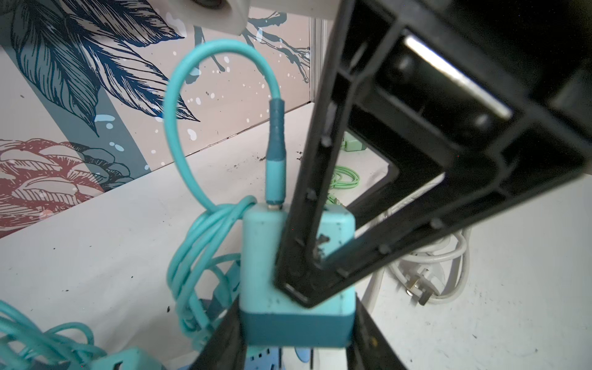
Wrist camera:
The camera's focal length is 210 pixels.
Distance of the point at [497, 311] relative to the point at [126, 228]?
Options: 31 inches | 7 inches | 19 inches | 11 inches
19 inches
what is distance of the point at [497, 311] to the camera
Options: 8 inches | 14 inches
8 inches
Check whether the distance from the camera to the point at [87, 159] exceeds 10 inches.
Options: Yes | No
Yes
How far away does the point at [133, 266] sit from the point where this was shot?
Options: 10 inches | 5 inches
10 inches
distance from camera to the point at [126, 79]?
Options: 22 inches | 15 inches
15 inches
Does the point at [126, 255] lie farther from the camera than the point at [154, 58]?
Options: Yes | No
No
